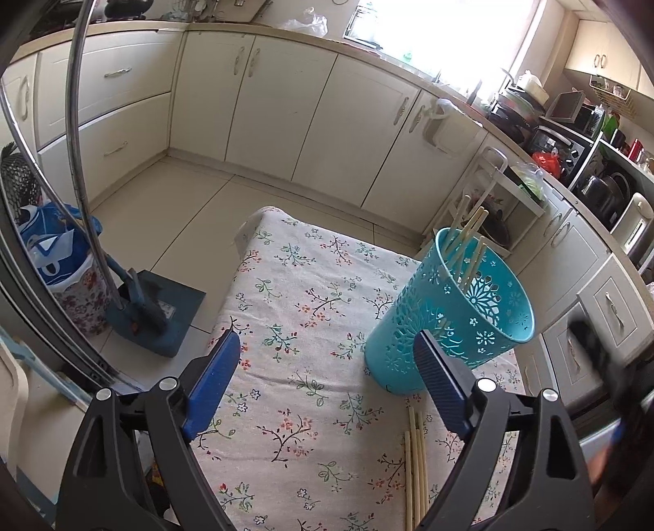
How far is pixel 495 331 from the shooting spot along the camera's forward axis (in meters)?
0.142

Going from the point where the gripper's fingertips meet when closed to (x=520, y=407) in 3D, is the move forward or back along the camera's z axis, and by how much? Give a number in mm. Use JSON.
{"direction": "back", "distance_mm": 75}

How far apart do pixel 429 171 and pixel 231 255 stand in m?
0.937

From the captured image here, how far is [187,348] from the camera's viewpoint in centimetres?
58.8

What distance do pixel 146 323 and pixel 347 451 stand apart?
557 mm

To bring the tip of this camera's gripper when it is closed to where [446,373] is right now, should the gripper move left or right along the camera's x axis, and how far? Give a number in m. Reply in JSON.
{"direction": "right", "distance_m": 0.046}

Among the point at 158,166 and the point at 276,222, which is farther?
the point at 158,166

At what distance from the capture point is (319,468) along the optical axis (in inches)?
6.80

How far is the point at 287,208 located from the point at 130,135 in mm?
855

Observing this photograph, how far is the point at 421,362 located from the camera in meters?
0.103

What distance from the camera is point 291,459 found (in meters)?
0.172

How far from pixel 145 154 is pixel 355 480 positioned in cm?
141.1

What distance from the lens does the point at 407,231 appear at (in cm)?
130.6

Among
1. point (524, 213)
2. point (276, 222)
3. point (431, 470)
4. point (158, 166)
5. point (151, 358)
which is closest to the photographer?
point (431, 470)

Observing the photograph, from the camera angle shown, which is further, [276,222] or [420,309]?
[276,222]

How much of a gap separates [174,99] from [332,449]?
1461 millimetres

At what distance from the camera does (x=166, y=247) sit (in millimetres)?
780

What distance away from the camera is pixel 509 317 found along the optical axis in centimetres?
21.1

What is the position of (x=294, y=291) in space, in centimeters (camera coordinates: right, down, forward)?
(-3.8, 3.2, 30.6)

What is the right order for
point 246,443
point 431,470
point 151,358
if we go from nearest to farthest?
1. point 246,443
2. point 431,470
3. point 151,358

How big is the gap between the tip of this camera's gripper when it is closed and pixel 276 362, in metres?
0.132

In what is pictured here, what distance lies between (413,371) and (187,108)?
1.382m

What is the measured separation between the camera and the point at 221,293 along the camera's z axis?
29.64 inches

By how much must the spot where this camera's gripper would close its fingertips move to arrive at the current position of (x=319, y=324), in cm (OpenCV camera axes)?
(-0.7, 3.4, 15.6)

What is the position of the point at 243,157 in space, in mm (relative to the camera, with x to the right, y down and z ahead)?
(-410, -542, 1128)

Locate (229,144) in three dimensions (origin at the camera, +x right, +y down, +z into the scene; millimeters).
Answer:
(-475, -600, 1084)

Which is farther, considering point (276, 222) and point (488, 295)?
point (276, 222)
